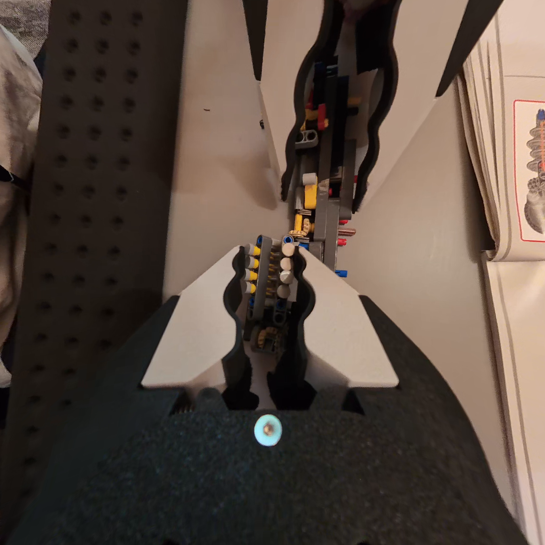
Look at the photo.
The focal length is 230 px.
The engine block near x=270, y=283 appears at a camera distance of 152 millimeters.
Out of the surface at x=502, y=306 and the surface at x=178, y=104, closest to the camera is the surface at x=502, y=306.
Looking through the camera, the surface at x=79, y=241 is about 163 millimeters away.
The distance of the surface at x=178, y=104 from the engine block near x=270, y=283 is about 163 millimeters.
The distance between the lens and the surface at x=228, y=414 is 52 millimeters.
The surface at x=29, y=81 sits 187 millimeters from the camera.
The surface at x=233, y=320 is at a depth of 82 millimeters.
